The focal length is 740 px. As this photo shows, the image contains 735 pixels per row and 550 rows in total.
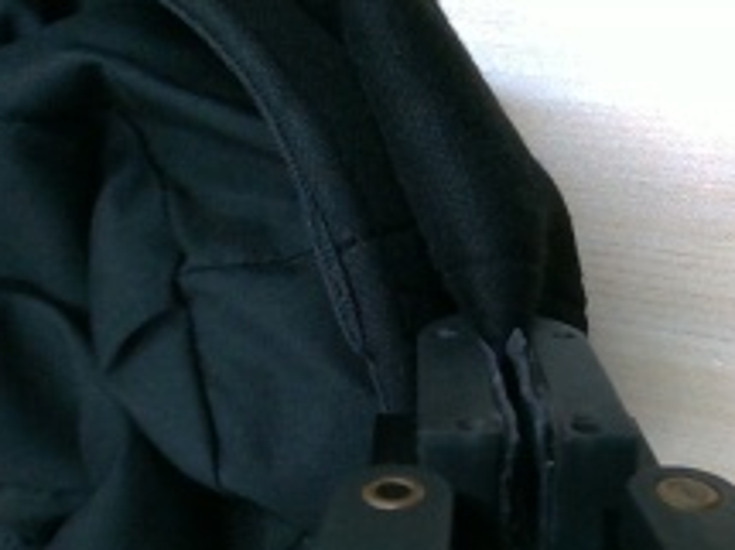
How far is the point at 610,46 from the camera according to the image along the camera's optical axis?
0.18m

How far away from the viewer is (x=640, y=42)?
6.82 inches

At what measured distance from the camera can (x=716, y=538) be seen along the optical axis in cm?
6.2

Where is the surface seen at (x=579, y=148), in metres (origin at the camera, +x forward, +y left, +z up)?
(0.178, -0.051, 0.030)

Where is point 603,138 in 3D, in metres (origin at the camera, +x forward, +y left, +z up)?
(0.176, -0.057, 0.033)

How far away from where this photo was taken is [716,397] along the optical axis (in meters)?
0.16

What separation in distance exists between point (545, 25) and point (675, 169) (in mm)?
48

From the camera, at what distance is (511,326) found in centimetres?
10.6

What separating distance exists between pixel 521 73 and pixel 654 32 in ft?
0.11

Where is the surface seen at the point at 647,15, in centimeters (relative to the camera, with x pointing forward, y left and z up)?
(17.3, -6.6, 6.1)

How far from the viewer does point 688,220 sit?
0.17 meters

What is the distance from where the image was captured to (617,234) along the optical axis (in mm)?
173

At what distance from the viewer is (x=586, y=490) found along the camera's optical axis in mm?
76

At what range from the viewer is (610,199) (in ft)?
0.57
